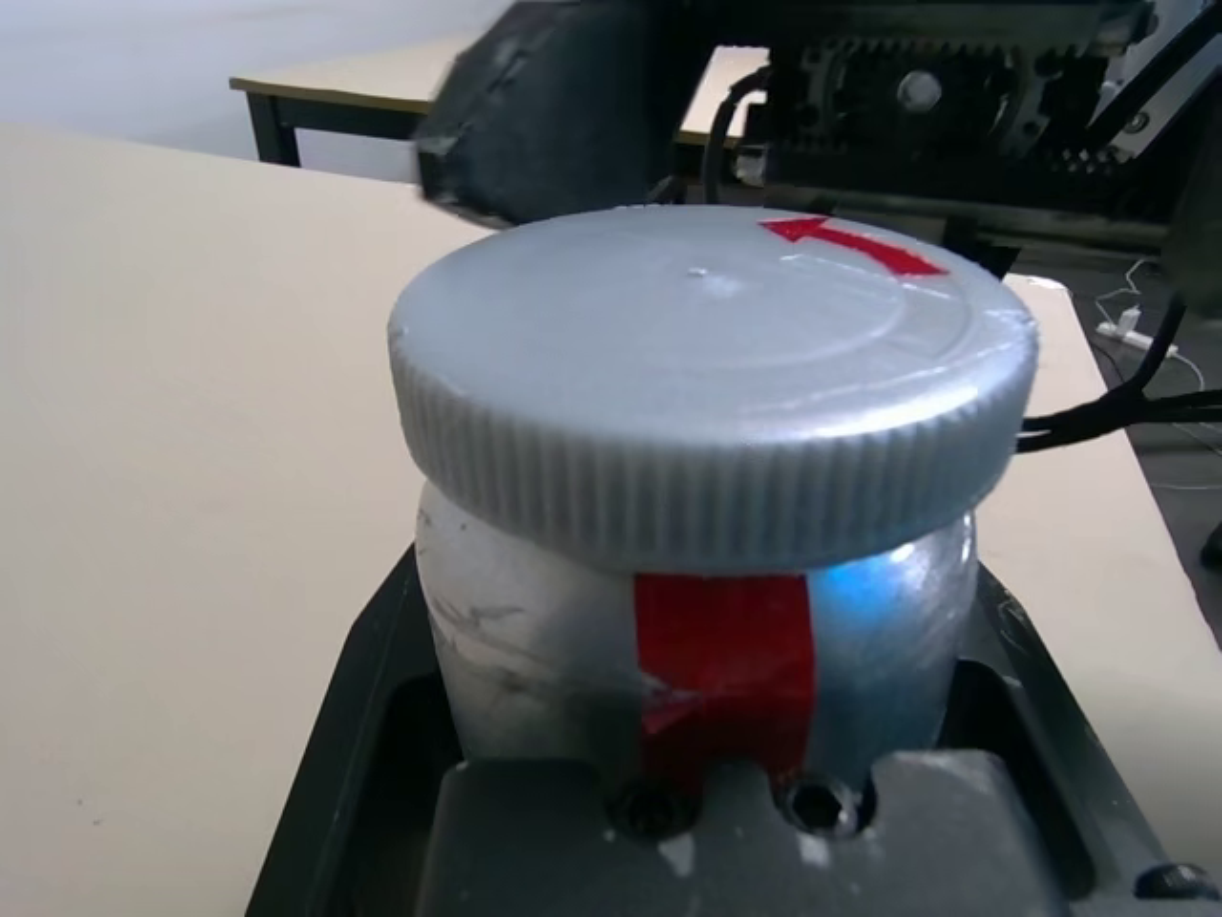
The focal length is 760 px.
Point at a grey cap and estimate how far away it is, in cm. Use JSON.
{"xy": [680, 390], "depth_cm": 5.9}
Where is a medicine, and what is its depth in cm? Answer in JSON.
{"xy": [711, 434], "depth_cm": 5.5}
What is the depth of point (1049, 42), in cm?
12.8
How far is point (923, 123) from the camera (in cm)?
14.0
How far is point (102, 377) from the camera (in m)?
0.372
